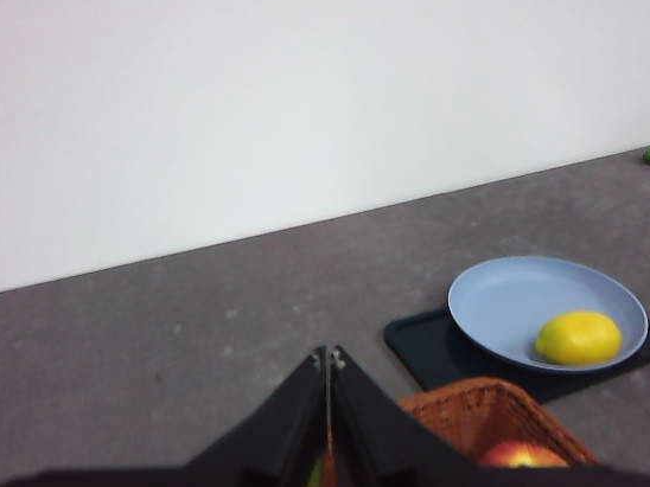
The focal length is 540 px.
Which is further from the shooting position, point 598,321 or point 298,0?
point 298,0

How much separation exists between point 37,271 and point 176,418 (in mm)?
390

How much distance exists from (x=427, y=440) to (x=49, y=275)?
815 millimetres

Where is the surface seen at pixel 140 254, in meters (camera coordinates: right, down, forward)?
(-0.279, 0.016, 0.818)

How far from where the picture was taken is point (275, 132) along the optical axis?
816mm

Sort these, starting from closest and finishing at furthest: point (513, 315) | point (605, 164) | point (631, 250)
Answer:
point (513, 315), point (631, 250), point (605, 164)

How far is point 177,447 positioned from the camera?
0.493 m

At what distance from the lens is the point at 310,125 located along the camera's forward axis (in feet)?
2.720

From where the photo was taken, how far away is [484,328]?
59.8cm

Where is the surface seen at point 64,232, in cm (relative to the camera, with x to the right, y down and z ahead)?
(-36.8, -1.5, 76.8)

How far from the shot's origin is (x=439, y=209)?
0.893 m

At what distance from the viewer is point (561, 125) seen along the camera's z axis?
3.242 feet

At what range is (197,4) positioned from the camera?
0.712 meters

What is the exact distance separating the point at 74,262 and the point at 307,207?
14.18 inches

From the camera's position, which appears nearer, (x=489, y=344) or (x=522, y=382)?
(x=522, y=382)

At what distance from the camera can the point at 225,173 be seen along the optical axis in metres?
0.814

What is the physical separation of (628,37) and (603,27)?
6.3 centimetres

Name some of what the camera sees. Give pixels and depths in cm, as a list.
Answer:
- lemon (580, 337): 50.4 cm
- plate (509, 301): 63.8 cm
